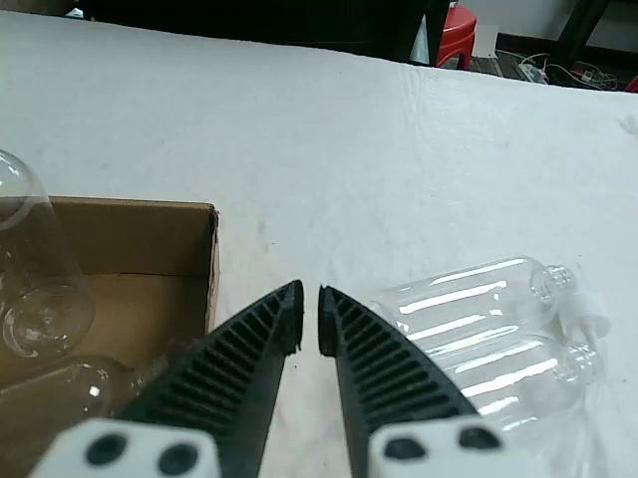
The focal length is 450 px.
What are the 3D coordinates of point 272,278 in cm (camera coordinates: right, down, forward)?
(-3.1, 2.2, 25.1)

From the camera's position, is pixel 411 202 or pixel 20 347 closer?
pixel 20 347

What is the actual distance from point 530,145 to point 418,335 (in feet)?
0.703

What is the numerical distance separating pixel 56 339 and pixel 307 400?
0.398ft

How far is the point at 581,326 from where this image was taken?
0.256m

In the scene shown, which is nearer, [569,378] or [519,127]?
[569,378]

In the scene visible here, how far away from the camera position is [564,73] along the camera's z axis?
5.678 ft

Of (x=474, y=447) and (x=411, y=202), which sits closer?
(x=474, y=447)

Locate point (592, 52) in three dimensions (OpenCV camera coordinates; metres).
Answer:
(1.027, -0.725, 1.742)

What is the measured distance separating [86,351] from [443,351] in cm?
17.5

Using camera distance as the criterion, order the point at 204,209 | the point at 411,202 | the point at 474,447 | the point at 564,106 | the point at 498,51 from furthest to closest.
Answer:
the point at 498,51 > the point at 564,106 > the point at 411,202 > the point at 204,209 > the point at 474,447

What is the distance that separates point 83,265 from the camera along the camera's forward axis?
0.756 ft

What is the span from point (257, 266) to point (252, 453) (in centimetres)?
16.3

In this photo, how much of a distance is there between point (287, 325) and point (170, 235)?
4.43 inches

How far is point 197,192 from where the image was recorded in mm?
287

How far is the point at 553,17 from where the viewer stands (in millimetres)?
1721

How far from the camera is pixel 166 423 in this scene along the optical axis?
0.080 meters

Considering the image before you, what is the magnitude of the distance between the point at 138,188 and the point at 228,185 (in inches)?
2.18

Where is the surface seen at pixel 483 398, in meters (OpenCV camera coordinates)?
(0.077, 0.078, 0.221)

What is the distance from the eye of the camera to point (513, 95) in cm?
42.1

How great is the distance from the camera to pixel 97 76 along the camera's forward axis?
355 millimetres

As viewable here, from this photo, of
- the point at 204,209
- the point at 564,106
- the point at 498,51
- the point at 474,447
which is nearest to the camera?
the point at 474,447

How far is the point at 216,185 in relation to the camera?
0.293 m
